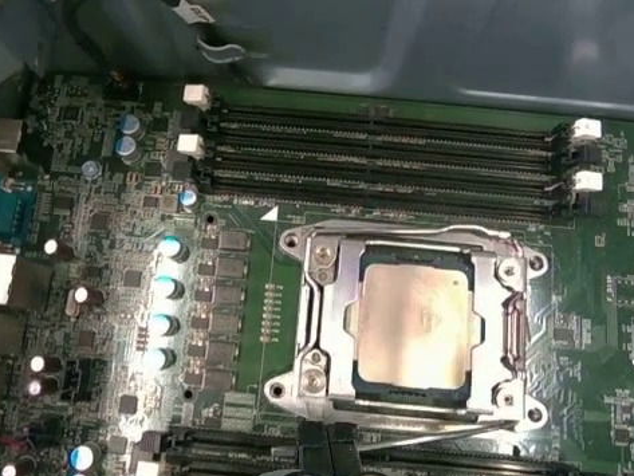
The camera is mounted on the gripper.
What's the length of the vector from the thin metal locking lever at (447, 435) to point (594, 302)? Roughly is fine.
around 76 mm
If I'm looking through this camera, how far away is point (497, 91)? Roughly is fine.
around 212 mm
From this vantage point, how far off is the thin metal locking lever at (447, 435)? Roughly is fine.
around 191 mm
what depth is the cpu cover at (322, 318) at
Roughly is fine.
around 194 mm
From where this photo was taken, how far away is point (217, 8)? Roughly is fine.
around 176 mm
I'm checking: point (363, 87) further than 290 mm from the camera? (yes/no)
no
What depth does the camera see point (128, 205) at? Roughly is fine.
around 204 mm
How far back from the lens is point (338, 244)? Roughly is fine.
around 200 mm
